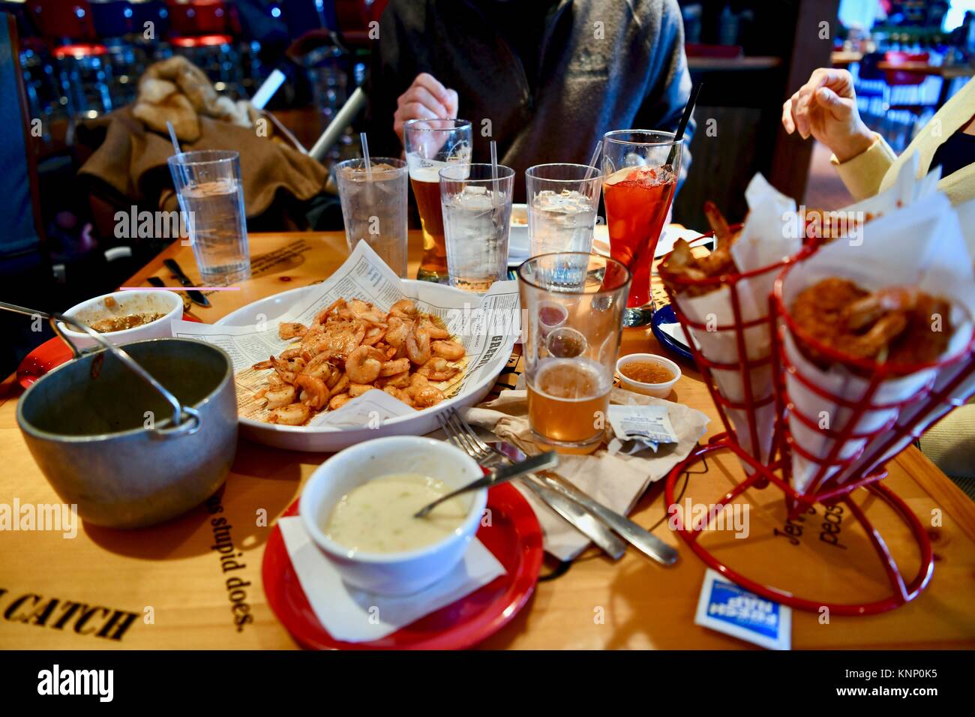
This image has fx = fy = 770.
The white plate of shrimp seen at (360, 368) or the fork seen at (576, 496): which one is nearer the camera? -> The fork
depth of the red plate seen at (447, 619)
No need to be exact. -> Approx. 422 mm
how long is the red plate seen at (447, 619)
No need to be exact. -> Approx. 151 mm
